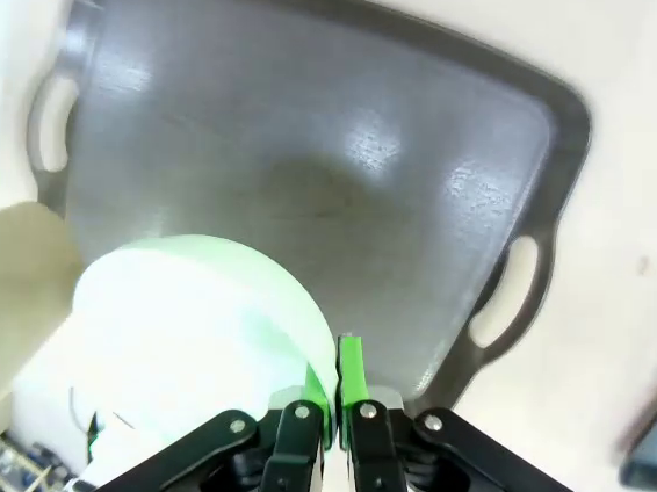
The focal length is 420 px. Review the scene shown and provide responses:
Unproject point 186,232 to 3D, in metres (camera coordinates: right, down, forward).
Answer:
(-0.111, -0.011, 0.316)

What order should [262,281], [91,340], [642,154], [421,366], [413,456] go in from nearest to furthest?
[413,456]
[262,281]
[91,340]
[642,154]
[421,366]

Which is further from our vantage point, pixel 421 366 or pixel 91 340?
pixel 421 366

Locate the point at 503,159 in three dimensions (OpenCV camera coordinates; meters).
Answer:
(0.112, -0.056, 0.252)

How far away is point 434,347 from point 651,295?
0.603 feet

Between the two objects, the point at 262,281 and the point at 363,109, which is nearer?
the point at 262,281

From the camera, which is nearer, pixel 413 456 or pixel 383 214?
pixel 413 456

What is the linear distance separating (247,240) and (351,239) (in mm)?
77

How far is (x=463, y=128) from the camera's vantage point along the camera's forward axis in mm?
251

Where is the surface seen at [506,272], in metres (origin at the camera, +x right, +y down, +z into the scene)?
(0.126, 0.018, 0.279)

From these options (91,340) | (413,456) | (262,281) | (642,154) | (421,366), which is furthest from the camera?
(421,366)

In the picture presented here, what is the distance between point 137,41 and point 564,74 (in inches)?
11.97

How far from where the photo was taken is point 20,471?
1951 millimetres

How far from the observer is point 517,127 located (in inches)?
9.61

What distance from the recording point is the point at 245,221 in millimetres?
302

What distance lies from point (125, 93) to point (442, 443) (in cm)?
31.6

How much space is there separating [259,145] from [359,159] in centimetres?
6.9

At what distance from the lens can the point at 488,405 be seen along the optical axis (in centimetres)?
31.9

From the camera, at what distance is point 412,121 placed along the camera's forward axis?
0.256m

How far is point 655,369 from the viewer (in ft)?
0.911

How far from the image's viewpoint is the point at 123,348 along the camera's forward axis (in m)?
0.152

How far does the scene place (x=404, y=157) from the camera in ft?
0.867

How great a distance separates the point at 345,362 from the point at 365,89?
18.7 centimetres
